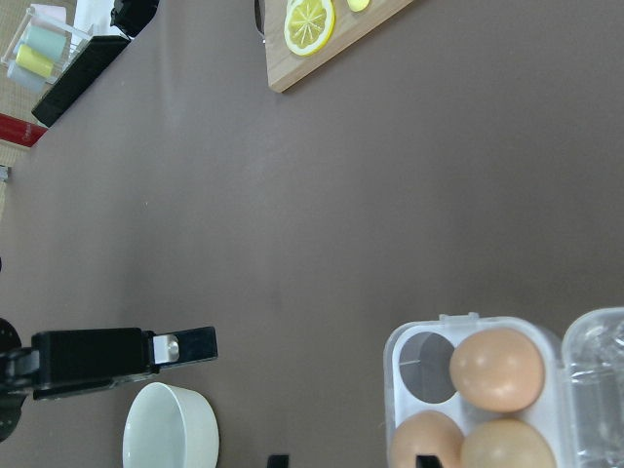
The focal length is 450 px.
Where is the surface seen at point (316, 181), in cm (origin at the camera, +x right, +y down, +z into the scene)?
(0.3, -4.7, 41.2)

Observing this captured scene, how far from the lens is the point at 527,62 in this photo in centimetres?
29.8

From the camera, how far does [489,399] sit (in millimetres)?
222

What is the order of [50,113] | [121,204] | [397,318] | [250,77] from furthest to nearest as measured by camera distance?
[50,113], [121,204], [250,77], [397,318]

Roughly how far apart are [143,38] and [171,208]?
35.3 centimetres

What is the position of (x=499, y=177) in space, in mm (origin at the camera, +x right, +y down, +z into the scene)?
(122, -36, 296)

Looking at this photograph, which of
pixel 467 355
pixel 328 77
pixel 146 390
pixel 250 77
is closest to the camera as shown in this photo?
pixel 467 355

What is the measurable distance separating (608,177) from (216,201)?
38.2 cm

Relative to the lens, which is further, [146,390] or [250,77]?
[250,77]

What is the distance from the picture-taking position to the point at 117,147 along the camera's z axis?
0.745 metres

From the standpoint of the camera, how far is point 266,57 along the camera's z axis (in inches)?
18.51

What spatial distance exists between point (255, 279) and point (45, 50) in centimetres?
111.8

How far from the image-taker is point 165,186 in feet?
1.989

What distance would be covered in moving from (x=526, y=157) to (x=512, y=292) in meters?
0.087

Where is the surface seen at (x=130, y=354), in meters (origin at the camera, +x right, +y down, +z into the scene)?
(-0.113, 0.075, 0.277)

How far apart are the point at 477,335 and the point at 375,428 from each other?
0.422 feet

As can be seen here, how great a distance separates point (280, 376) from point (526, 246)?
9.12 inches

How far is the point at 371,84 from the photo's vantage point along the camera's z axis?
38.8 cm

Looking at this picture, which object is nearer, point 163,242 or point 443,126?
point 443,126

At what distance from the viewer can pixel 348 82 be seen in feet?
1.339

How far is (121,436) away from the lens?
21.95 inches

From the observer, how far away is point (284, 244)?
425 mm
